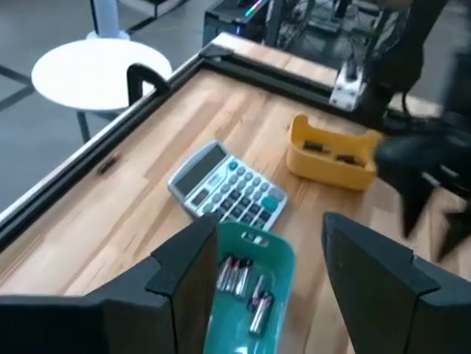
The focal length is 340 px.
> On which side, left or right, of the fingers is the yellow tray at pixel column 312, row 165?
right
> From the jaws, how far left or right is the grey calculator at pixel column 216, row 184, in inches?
2.1 in to the left
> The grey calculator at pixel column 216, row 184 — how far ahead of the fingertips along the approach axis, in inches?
13.7 in
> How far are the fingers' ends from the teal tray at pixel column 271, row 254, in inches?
12.1 in
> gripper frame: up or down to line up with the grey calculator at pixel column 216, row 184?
down
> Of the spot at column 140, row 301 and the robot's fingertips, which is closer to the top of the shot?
the robot's fingertips
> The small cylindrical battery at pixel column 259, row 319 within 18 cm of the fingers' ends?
no
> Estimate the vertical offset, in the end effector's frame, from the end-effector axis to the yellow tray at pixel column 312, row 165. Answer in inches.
4.5 in down
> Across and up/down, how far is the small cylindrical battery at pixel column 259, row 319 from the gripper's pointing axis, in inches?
0.2 in to the right, 8.9 in down
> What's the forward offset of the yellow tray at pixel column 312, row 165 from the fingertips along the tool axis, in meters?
0.397 m
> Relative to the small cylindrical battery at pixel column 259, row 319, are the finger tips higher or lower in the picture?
higher
